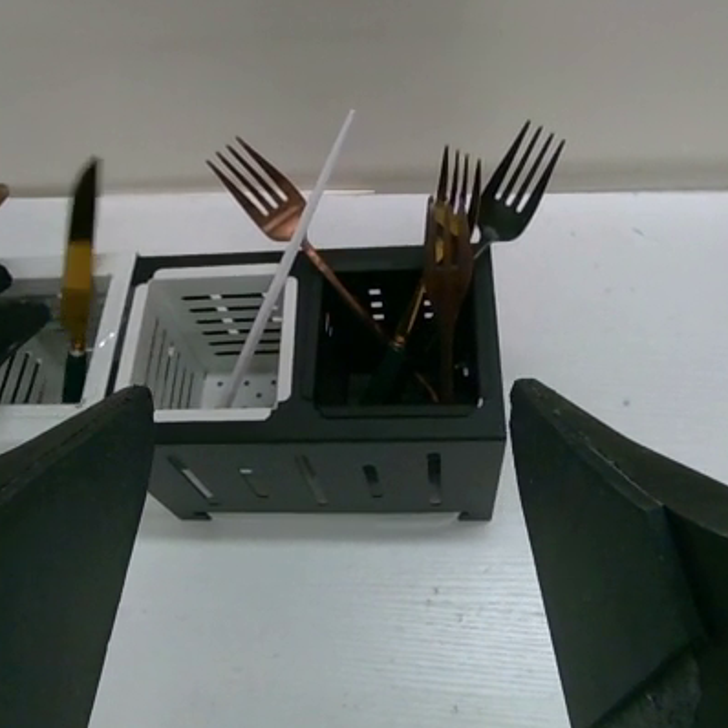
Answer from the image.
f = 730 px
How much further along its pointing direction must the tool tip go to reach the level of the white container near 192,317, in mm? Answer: 173 mm
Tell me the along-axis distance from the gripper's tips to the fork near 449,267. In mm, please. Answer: 156 mm
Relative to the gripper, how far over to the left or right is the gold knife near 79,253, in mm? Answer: 139 mm left
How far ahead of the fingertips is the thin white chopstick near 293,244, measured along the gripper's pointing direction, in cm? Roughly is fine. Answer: 17 cm
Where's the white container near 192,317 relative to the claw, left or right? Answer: left
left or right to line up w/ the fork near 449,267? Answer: right
